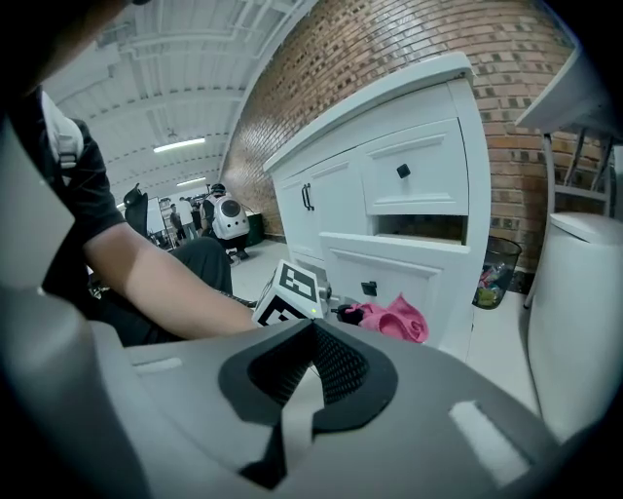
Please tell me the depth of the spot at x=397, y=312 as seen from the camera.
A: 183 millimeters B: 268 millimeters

A

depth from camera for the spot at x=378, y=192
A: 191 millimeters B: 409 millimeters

B

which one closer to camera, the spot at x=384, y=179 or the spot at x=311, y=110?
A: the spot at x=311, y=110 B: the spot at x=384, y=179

B

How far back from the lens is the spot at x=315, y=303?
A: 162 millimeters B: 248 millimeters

A

